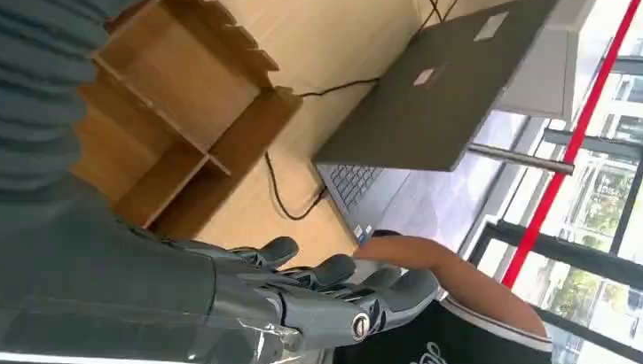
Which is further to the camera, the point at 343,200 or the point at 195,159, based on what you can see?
the point at 343,200

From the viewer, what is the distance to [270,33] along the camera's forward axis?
440 millimetres

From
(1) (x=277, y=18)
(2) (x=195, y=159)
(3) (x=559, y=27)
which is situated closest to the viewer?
(2) (x=195, y=159)

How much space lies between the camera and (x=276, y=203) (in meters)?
0.53

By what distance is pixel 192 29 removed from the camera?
1.099 feet

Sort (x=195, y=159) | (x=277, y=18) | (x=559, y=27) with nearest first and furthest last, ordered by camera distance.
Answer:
(x=195, y=159), (x=277, y=18), (x=559, y=27)

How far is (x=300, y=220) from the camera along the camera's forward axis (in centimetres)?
57.4

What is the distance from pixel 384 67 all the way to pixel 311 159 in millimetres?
205

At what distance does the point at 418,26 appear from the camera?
654 mm

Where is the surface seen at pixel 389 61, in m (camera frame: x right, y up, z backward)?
(0.114, 0.200, -0.626)

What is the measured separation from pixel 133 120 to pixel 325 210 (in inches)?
13.84

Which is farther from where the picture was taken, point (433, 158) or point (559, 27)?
point (559, 27)

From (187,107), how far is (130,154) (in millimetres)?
61

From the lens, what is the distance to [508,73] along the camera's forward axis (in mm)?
414

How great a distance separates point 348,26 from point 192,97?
0.28m

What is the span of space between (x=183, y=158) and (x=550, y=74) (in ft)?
2.16

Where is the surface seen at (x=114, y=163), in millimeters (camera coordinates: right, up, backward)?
(-162, 15, -308)

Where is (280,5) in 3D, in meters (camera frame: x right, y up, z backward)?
(-0.047, 0.204, -0.439)

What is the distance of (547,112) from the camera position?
725 millimetres

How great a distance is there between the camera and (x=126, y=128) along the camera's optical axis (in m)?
0.31

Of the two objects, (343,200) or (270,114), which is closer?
(270,114)

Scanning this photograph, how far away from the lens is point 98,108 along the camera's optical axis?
0.30 m

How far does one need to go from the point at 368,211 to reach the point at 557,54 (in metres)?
0.42
